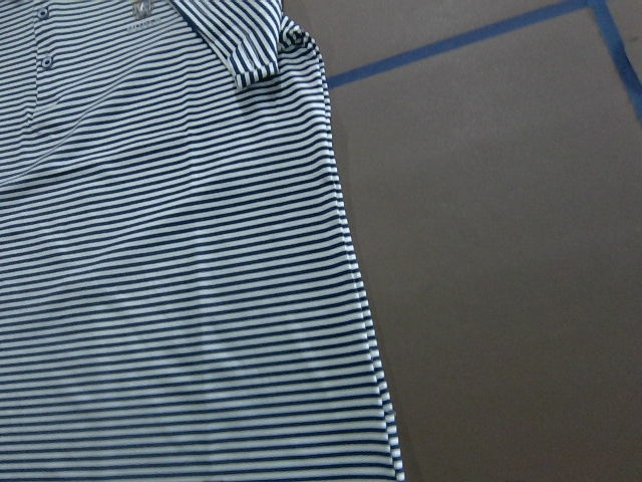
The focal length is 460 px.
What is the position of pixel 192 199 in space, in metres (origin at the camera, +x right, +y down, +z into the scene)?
(-0.095, -0.029, 0.337)

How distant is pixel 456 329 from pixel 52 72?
393mm

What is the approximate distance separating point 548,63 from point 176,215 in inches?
10.77

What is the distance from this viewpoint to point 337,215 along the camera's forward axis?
30.7cm

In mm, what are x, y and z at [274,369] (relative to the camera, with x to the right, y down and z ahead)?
(-31, 83, 297)

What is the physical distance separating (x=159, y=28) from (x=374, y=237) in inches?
10.15

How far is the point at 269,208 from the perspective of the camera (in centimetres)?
32.4

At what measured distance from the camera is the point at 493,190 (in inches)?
11.47

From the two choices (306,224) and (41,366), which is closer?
(306,224)

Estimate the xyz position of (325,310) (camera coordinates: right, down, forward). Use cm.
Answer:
(0.2, 4.6, 29.7)

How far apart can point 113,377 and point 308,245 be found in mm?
165

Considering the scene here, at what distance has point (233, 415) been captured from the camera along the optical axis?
0.974 ft

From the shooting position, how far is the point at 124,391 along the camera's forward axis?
1.048ft

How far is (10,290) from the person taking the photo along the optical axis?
360 mm

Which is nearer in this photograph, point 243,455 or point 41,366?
point 243,455

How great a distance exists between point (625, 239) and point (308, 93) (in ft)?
0.730

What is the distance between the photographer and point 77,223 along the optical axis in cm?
36.0

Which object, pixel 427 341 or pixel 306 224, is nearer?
pixel 427 341

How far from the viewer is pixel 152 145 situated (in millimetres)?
358

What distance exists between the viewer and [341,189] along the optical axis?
31.6 cm

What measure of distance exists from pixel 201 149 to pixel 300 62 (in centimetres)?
9.8

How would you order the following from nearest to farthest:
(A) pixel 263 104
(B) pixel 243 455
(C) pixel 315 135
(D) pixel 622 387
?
1. (D) pixel 622 387
2. (B) pixel 243 455
3. (C) pixel 315 135
4. (A) pixel 263 104

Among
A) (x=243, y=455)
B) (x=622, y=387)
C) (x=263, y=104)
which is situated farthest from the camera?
(x=263, y=104)
